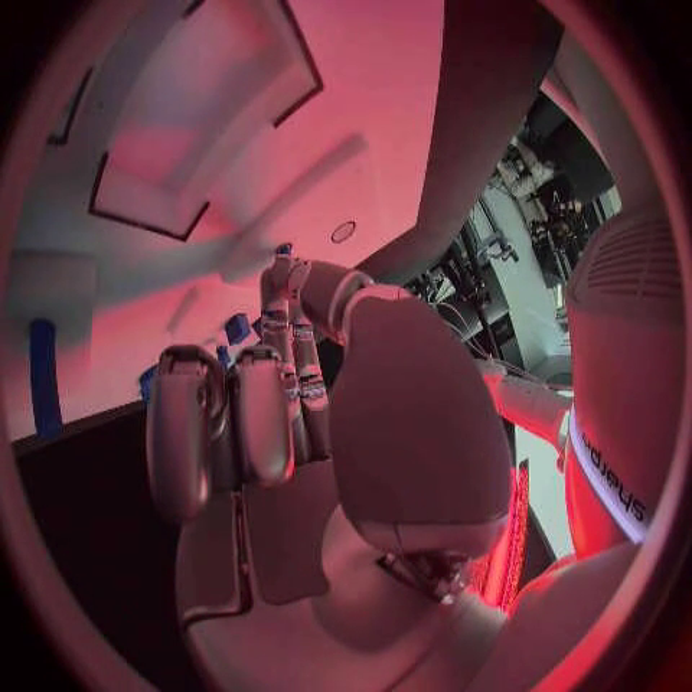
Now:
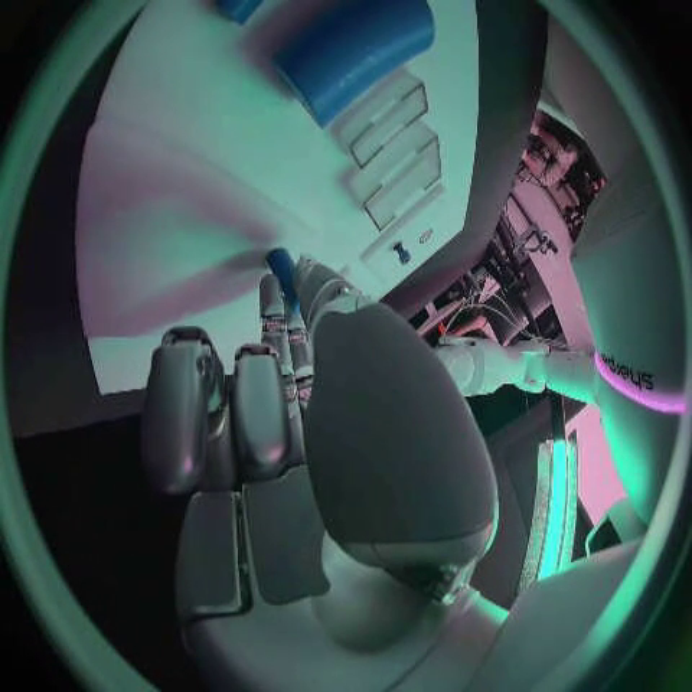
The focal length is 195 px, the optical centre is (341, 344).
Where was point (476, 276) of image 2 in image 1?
[433, 275]
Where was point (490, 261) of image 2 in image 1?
[449, 263]
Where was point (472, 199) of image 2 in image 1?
[431, 183]
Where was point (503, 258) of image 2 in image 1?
[463, 261]
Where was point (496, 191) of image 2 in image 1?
[469, 180]
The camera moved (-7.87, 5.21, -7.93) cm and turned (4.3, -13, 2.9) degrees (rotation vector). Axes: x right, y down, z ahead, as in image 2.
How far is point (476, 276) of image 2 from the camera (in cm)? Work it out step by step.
In image 1: (433, 275)
Lens distortion: too large to triangulate
Estimated depth ≈ 112.5 cm
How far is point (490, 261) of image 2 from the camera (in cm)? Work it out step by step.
In image 1: (449, 263)
Lens distortion: too large to triangulate
Estimated depth ≈ 56.3 cm
